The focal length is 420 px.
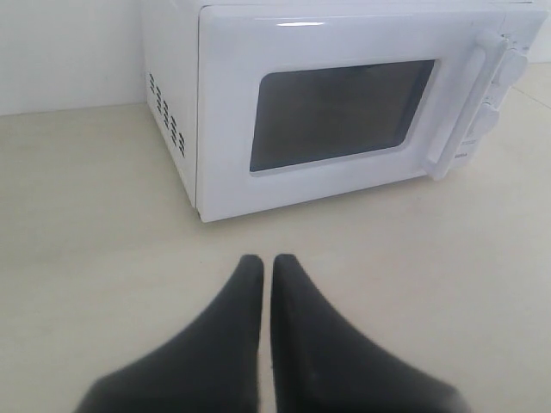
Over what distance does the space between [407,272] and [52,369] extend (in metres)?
0.371

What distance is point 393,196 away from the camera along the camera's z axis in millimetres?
604

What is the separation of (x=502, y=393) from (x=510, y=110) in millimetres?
653

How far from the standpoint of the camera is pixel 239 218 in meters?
0.533

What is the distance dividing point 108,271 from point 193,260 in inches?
3.44

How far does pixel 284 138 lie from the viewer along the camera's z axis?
46.5 cm

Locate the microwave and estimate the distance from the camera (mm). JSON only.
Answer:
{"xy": [232, 129], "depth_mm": 425}

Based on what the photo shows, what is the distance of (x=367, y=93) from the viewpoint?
465mm

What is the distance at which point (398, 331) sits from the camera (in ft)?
1.411

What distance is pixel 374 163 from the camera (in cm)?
54.6

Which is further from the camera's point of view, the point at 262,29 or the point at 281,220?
the point at 281,220

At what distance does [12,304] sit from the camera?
1.345ft

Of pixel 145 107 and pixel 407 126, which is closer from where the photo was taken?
pixel 407 126

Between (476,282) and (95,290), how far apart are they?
419 millimetres

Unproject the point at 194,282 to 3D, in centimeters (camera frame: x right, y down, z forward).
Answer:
(-8.4, 10.1, 44.9)

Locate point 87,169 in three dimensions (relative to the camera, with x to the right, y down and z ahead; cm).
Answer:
(-25.1, -2.5, 57.5)

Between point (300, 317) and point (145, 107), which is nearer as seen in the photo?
point (300, 317)

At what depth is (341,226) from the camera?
1.779 feet
